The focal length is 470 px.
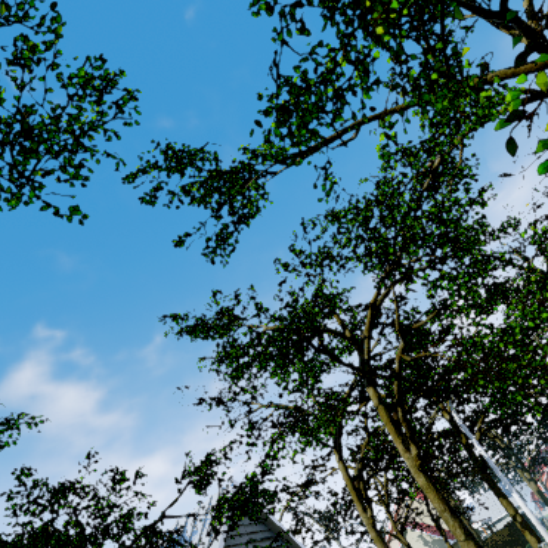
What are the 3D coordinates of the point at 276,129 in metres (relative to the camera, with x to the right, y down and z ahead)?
(0.05, -2.10, 6.89)

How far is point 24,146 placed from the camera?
24.7 feet

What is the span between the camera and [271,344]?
55.3 feet

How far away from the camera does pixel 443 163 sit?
17066mm

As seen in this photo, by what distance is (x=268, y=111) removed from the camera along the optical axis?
6.65 m

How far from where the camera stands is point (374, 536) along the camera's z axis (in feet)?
69.6

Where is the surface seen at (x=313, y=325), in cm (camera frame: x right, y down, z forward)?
(140, 180, 1639)

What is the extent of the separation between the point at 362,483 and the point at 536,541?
406 inches

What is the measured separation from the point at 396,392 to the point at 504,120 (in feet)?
42.0

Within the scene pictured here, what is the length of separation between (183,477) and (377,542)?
13549mm

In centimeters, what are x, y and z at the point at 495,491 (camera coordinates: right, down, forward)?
(1201, 1175, 2529)

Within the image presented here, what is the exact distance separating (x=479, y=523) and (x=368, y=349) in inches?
1688

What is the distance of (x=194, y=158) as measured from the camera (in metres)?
12.7

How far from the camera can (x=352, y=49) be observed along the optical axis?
238 inches

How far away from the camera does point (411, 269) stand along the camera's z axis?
1208cm

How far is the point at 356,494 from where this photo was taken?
2215cm
